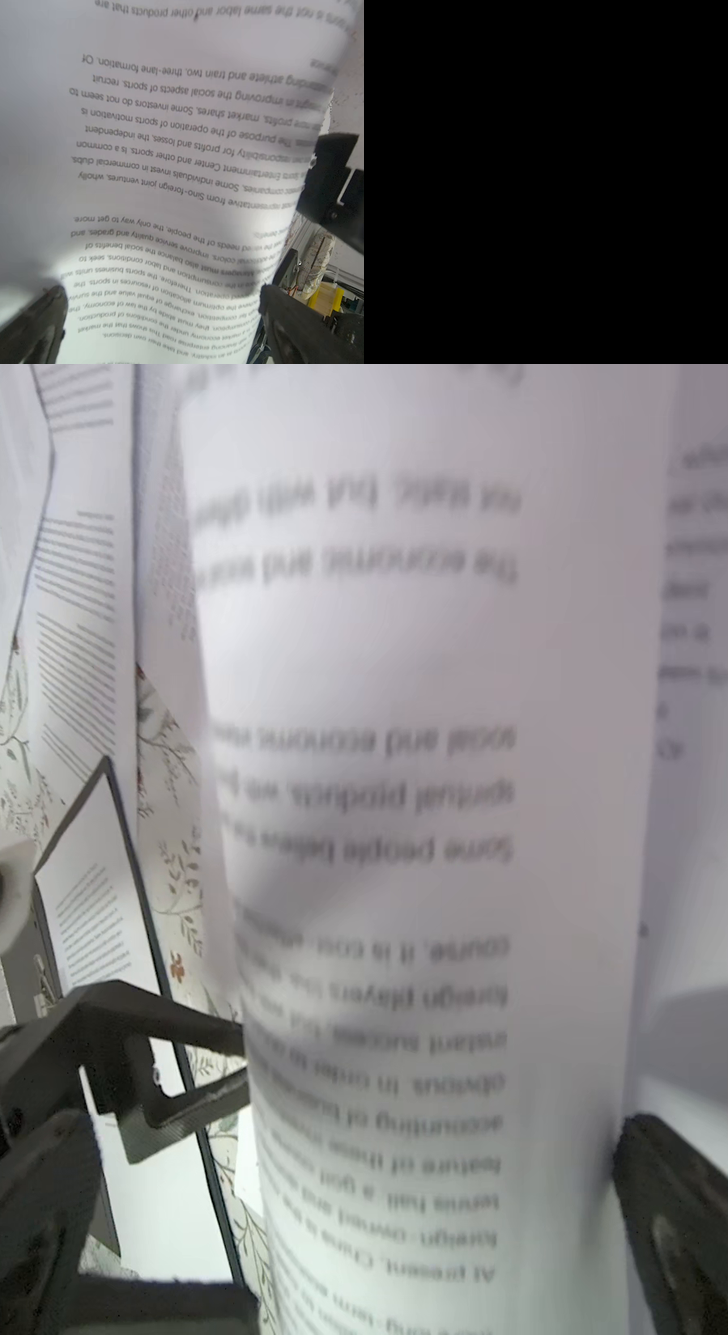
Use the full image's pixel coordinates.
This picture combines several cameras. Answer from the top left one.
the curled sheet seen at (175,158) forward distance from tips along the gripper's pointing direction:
3 cm
